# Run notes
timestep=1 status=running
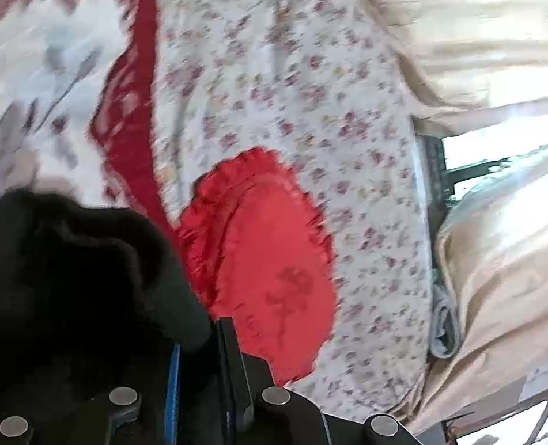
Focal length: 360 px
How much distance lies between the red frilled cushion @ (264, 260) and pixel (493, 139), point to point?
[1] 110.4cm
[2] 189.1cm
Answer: 1
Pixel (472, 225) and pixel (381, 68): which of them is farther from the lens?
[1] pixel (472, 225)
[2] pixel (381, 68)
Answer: 1
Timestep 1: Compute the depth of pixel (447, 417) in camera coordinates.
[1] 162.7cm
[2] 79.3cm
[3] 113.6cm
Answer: 3
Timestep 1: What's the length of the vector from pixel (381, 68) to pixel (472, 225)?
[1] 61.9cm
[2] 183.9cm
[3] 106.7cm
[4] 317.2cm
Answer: 1
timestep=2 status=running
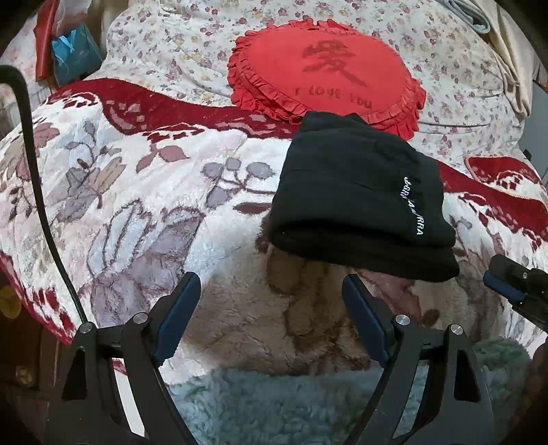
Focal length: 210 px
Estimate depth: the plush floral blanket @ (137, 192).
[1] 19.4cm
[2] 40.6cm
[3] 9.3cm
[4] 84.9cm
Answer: 1
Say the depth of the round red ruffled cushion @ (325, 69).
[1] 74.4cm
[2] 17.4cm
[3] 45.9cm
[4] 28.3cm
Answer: 4
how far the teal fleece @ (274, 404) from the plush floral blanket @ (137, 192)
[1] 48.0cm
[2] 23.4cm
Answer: 2
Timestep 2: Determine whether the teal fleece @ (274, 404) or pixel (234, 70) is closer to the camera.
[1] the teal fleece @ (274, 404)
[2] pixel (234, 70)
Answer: 1
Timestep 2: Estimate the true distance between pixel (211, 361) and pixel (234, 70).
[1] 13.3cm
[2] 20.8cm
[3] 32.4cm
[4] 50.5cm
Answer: 4
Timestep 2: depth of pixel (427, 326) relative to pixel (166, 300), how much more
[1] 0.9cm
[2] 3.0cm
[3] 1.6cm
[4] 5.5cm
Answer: 4
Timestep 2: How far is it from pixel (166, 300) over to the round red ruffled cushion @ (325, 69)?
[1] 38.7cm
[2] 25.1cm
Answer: 1
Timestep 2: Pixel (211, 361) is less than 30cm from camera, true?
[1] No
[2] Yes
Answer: 2
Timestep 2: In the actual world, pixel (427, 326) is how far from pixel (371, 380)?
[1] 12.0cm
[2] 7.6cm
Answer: 2
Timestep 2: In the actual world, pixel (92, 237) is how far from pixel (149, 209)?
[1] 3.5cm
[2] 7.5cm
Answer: 2
